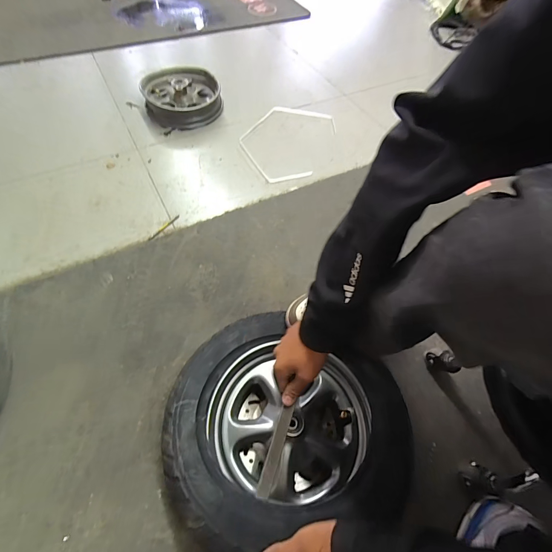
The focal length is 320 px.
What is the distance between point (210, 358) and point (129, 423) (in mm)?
196

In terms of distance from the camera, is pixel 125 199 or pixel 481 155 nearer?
pixel 481 155

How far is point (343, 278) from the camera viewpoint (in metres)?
0.360

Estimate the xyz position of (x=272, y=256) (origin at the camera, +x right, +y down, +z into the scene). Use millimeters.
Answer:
(-9, -51, 790)

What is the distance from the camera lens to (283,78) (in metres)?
1.432

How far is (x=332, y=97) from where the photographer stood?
127.4 cm

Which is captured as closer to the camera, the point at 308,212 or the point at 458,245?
the point at 458,245

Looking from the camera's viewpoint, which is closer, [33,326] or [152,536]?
[152,536]

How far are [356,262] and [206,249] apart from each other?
1.720ft

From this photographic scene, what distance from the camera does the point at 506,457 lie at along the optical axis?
1.903 ft

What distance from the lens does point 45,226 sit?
80.4cm

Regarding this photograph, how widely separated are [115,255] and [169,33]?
1.414 metres

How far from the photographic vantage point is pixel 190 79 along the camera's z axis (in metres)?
1.160

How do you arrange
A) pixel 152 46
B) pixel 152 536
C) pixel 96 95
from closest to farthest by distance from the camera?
1. pixel 152 536
2. pixel 96 95
3. pixel 152 46

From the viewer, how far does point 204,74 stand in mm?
1166

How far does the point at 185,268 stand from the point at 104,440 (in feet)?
1.218

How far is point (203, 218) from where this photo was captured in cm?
85.8

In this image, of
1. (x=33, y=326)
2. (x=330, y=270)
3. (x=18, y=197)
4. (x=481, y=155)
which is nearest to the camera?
(x=481, y=155)

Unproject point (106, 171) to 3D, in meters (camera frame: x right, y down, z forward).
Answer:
(-0.515, -0.321, 0.941)

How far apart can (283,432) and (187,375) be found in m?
0.177

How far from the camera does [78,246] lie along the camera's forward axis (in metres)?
0.770

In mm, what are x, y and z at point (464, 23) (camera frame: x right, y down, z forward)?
(1087, -1459, 1763)

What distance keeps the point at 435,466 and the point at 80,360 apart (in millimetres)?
693
